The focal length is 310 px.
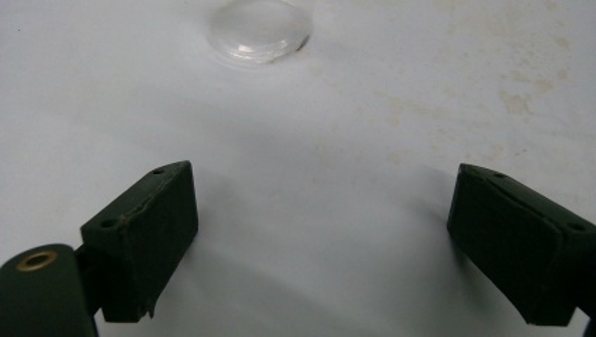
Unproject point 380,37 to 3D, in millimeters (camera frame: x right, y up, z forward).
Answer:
(39, 62, 143)

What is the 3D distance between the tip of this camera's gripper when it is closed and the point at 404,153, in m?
0.033

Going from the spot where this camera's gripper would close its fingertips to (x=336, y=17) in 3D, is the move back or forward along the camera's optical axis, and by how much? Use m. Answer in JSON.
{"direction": "forward", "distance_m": 0.036}

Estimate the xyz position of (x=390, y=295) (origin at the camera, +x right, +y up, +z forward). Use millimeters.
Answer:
(28, -38, 92)

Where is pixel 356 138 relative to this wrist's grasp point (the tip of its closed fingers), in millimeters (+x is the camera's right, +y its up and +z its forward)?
(14, 18, 5)

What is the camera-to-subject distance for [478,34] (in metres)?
0.145

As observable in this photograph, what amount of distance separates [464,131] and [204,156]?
0.330 feet

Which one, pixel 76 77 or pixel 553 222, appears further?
pixel 76 77

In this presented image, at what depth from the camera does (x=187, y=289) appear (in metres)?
0.091

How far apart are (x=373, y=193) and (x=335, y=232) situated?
0.065 feet

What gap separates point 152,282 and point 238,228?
3.8 cm

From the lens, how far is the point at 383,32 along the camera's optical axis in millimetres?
144

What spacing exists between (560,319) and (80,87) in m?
0.169

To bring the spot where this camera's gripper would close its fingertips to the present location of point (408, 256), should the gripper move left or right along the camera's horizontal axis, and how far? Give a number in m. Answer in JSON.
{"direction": "right", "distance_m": 0.027}

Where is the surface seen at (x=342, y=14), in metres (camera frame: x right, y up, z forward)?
(0.022, 0.075, 0.149)

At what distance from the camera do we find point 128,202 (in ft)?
0.206

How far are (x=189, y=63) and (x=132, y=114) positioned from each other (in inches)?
1.28

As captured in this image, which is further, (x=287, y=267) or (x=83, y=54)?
(x=83, y=54)

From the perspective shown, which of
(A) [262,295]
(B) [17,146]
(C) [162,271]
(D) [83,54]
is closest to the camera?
(C) [162,271]

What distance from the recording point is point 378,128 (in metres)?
0.119

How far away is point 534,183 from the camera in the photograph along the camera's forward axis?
110 millimetres

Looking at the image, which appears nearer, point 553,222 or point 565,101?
point 553,222

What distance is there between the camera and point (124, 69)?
131 millimetres

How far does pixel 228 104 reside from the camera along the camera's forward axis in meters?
0.123

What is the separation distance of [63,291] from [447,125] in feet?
0.412

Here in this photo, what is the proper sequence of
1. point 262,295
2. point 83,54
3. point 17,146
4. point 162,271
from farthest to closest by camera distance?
point 83,54 > point 17,146 > point 262,295 > point 162,271

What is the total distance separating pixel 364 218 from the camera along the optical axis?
0.337 ft
